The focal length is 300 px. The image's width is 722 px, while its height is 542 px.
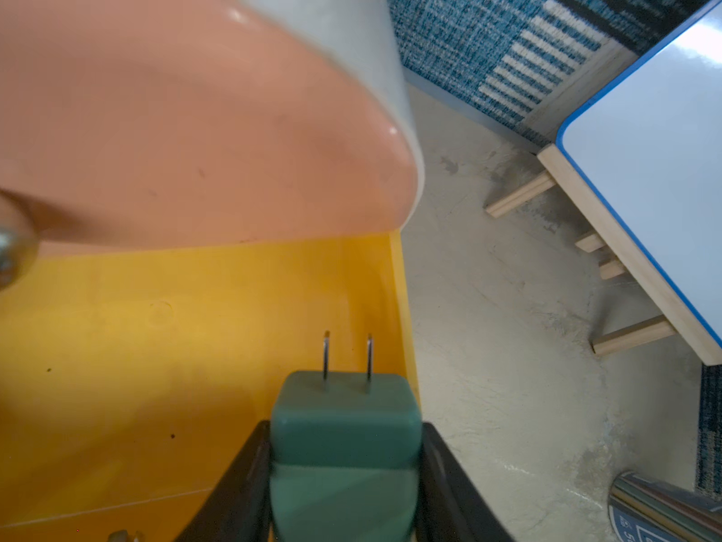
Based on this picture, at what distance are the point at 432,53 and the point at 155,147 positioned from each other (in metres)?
0.404

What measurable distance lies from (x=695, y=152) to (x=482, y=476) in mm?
304

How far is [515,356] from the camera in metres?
0.324

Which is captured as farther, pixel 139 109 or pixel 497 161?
pixel 497 161

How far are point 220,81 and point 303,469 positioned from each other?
0.077 meters

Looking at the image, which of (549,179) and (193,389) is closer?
(193,389)

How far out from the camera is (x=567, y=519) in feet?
1.003

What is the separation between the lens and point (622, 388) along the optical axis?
353mm

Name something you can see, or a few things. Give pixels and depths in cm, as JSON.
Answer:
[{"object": "green plug", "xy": [342, 408], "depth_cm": 7.5}]

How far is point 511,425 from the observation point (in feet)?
1.013

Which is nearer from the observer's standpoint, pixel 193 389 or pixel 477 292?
pixel 193 389

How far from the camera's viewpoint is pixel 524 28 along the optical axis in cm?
31.6

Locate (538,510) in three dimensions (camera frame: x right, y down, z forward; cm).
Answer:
(16.7, 21.2, 29.9)

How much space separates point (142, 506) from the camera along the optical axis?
0.136m

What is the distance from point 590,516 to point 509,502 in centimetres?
9.2

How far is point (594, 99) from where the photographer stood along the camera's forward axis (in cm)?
25.6

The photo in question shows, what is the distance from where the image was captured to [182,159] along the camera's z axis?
0.054 metres

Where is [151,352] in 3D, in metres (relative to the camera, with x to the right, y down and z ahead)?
(-0.105, 0.038, 0.146)
